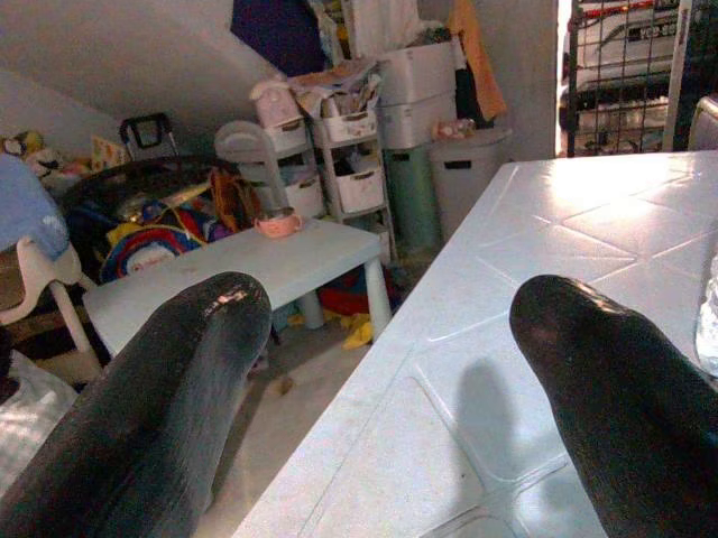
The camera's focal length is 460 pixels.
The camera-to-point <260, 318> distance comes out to 0.10m.
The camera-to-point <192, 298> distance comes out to 0.08m.
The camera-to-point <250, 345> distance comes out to 0.09m.
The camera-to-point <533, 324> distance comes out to 0.09m.
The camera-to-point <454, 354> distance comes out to 0.26m.
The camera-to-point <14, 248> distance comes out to 1.17m.
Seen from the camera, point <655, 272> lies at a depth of 0.33m.
